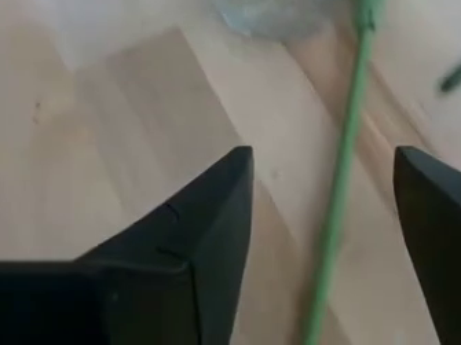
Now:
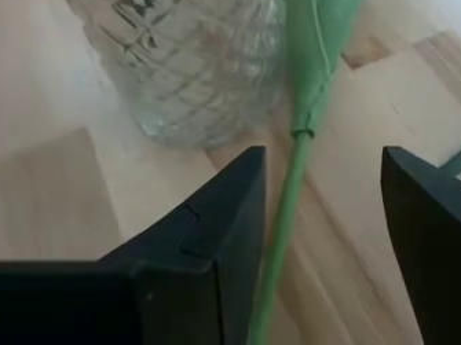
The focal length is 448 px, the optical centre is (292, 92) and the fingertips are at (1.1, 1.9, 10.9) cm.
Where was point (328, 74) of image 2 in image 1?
out of view
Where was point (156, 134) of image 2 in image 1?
[240, 28]
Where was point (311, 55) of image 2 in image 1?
out of view
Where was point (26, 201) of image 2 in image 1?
[142, 88]
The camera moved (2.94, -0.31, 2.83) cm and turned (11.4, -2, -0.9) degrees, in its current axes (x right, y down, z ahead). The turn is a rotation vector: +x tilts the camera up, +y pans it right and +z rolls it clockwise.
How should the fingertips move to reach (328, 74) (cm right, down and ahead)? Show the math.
Same point in image 1: out of view, so can't triangulate
Estimated depth ≈ 14.7 cm
Right of the camera = (x - centre x) × depth / focal length = (328 - 292) × 14.7 / 448 = 1.2 cm
Down from the camera = (y - centre y) × depth / focal length = (74 - 92) × 14.7 / 448 = -0.6 cm
From the fingertips = (right, down, depth) - fingertips = (1.2, -0.6, 14.7) - (1.1, 1.9, 10.9) = (0.1, -2.5, 3.8) cm
If I closed now, would that point be between the fingertips? no
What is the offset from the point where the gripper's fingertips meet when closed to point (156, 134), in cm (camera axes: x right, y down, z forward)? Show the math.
Same point in image 1: (240, 28)
Lens distortion: small
Corrected for the turn = (240, 28) rotated by (-11.4, 2, 0.9) degrees = (257, 117)
Shift in x = 257 - 156 = 101 px
Pixels from centre = 257 - 292 = -35 px
Depth = (focal length × move right - pixels from centre × move ahead) / shift = (448 × 2.94 - (-35) × 2.83) / 101 = (1317.12 - (-99.05)) / 101 = 1416.17 / 101 = 14.0 cm
Right of the camera = (x - centre x) × depth / focal length = (156 - 292) × 14.0 / 448 = -4.2 cm
Down from the camera = (y - centre y) × depth / focal length = (134 - 92) × 14.0 / 448 = 1.3 cm
From the fingertips = (right, down, depth) - fingertips = (-4.2, 1.3, 14.0) - (1.1, 1.9, 10.9) = (-5.3, -0.6, 3.1) cm
If I closed now, would that point be between the fingertips? no
